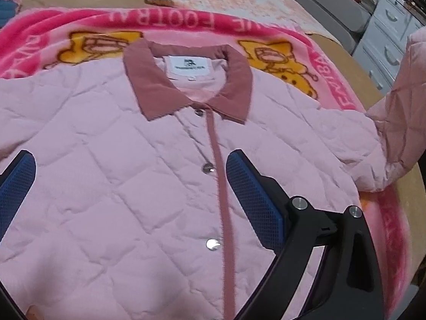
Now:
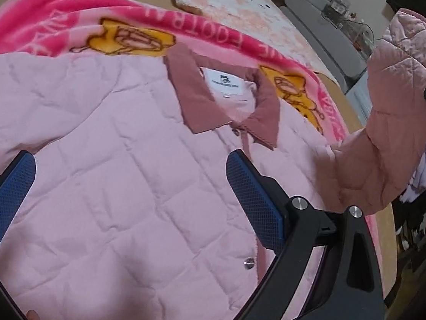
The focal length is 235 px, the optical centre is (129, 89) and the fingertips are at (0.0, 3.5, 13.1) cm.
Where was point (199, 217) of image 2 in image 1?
[152, 198]
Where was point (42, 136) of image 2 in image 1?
[10, 142]
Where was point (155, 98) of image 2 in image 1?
[112, 94]
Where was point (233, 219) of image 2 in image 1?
[193, 199]
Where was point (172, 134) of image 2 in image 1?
[127, 124]
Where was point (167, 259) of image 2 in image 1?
[118, 237]
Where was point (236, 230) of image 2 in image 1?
[195, 210]
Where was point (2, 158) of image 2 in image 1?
out of view
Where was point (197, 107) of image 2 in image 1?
[153, 95]
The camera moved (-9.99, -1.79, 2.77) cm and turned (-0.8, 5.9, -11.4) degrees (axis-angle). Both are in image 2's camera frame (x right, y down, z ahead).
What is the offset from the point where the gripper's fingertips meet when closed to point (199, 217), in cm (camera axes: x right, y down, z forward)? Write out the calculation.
Match in image 1: (152, 198)
Lens distortion: too large to triangulate
Depth ≈ 22.0 cm
Right of the camera ≈ 7.6 cm
Down from the camera ≈ 13.9 cm
Offset = (right, down, depth) − fingertips = (7.6, 13.9, 22.0) − (0.0, 3.5, 13.1) = (7.6, 10.4, 8.9) cm
Is that point where the fingertips would close? no
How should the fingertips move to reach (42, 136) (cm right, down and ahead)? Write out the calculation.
Match in image 1: (10, 142)
Lens distortion: too large to triangulate
Depth ≈ 22.7 cm
Right of the camera ≈ -9.0 cm
Down from the camera ≈ 4.9 cm
Offset = (right, down, depth) − fingertips = (-9.0, 4.9, 22.7) − (0.0, 3.5, 13.1) = (-9.0, 1.4, 9.6) cm
Is that point where the fingertips would close? no
